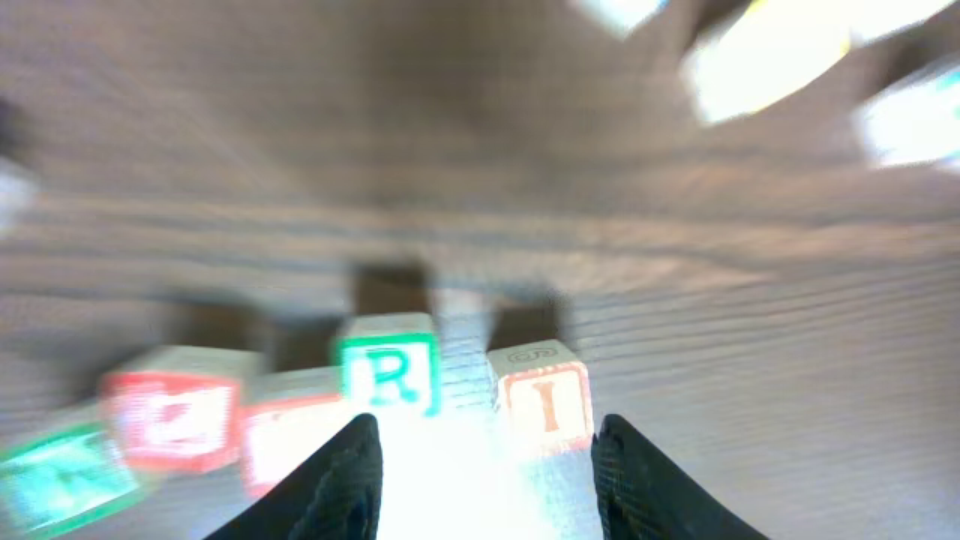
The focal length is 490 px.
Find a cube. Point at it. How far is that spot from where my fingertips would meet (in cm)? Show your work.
Where the fingertips would meet: pixel (478, 442), depth ≈ 9.5 cm
Cube: pixel (537, 372), depth ≈ 15.2 cm
Ahead = object depth − fingertip depth = 15.2 − 9.5 = 5.7 cm
Right of the fingertips ≈ 1.8 cm
Down from the fingertips ≈ -0.2 cm
Straight-line distance = √(ahead² + right² + down²) = √(5.7² + 1.8² + (-0.2)²) = 6.0 cm
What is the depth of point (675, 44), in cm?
17.4
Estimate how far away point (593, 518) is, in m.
0.196
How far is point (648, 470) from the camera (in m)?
0.070
